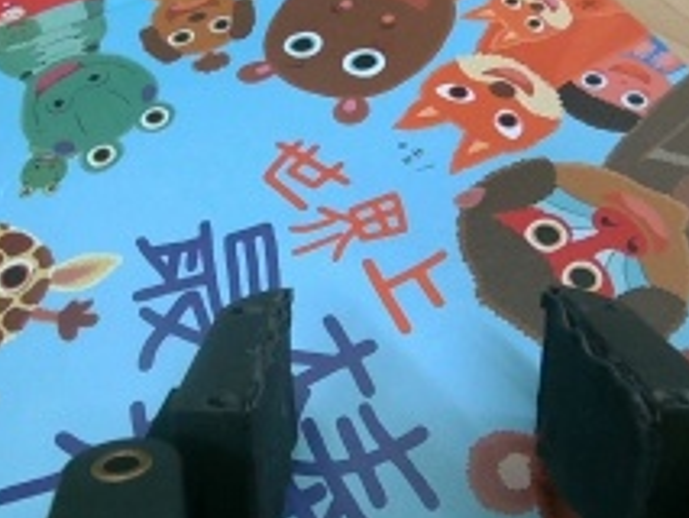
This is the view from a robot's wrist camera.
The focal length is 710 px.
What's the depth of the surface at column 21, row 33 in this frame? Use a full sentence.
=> The depth of the surface at column 21, row 33 is 179 mm.
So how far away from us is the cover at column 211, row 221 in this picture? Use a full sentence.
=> From the viewpoint of this photo, the cover at column 211, row 221 is 138 mm away.
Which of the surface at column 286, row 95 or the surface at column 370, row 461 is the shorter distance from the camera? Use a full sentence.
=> Looking at the surface at column 286, row 95 and the surface at column 370, row 461, the camera sits closer to the surface at column 370, row 461.
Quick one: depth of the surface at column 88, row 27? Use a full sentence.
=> The distance from the camera to the surface at column 88, row 27 is 178 mm.
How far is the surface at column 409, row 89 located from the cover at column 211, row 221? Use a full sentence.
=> From the surface at column 409, row 89 to the cover at column 211, row 221 it is 52 mm.
